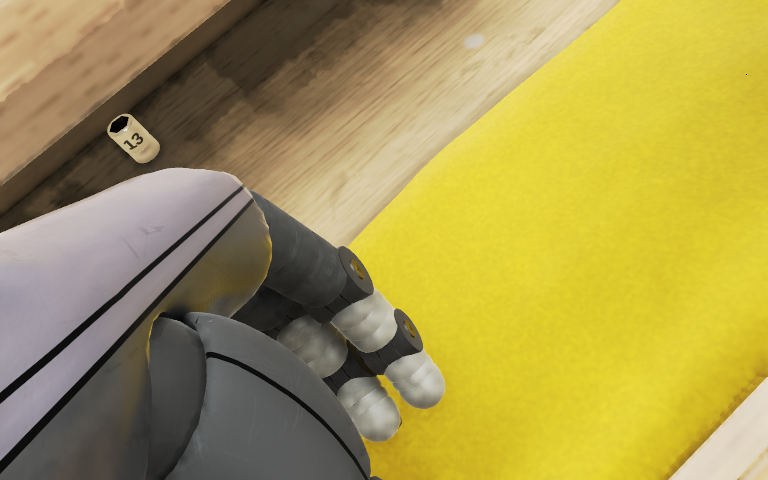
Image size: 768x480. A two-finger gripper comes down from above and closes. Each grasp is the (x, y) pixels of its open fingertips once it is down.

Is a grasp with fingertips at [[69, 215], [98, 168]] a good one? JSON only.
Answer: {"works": false, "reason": "misses"}

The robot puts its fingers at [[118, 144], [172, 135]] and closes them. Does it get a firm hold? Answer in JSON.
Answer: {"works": true}

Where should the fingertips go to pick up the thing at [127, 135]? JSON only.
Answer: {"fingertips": [[118, 168], [166, 125]]}

